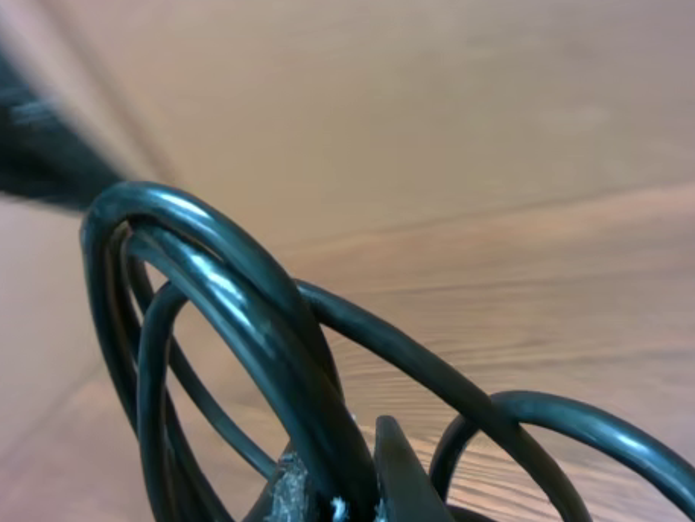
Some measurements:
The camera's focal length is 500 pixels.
**Question:** If I'm looking through this camera, how far away is the surface at column 152, row 137 in inches? Answer in a sentence.
**Answer:** Measured from the camera, the surface at column 152, row 137 is 39.8in away.

**Question:** Determine the distance from the surface at column 393, row 460 to the surface at column 411, row 499. Measure in inches. Answer in a sentence.
**Answer:** The distance of the surface at column 393, row 460 from the surface at column 411, row 499 is about 0.4in.

**Question:** which is deeper the surface at column 370, row 375 or the surface at column 393, row 460
Answer in a sentence.
**Answer:** Comparing the surface at column 393, row 460 and the surface at column 370, row 375, the more distant object is the surface at column 370, row 375.

**Question:** Depth to the surface at column 383, row 178, please. Measure in inches. Answer in a sentence.
**Answer:** From the viewpoint of this photo, the surface at column 383, row 178 is 30.5in away.

**Question:** closer to camera: the surface at column 488, row 294 or the surface at column 411, row 499? Answer in a sentence.
**Answer:** In the comparison between the surface at column 488, row 294 and the surface at column 411, row 499, the closer to the camera is the surface at column 411, row 499.

